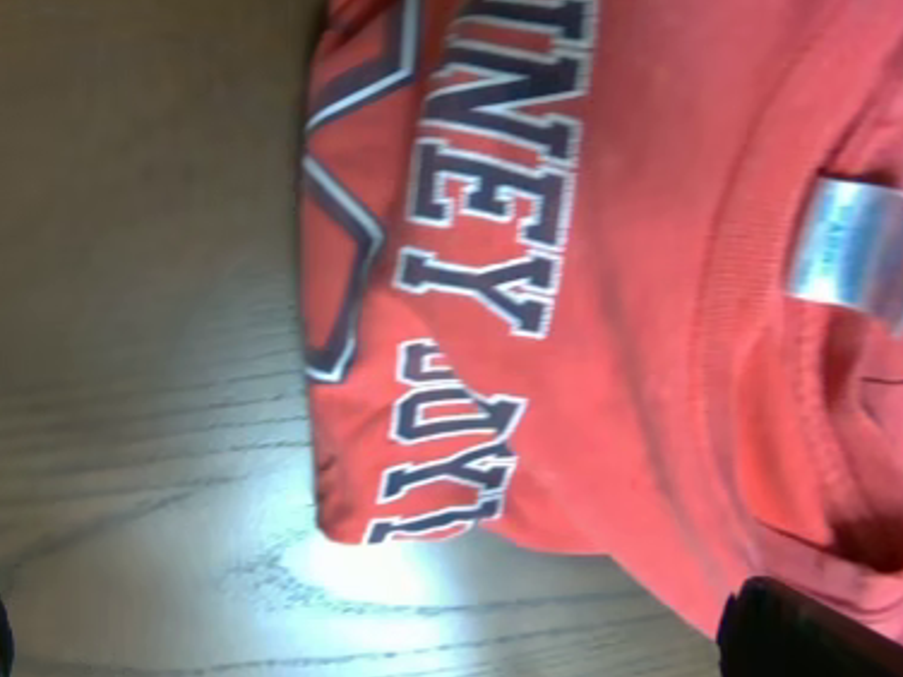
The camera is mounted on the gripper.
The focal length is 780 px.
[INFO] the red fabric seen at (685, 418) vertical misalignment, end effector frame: 3 centimeters down
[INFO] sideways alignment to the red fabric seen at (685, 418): 8 centimeters right
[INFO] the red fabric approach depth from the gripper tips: 10 centimeters
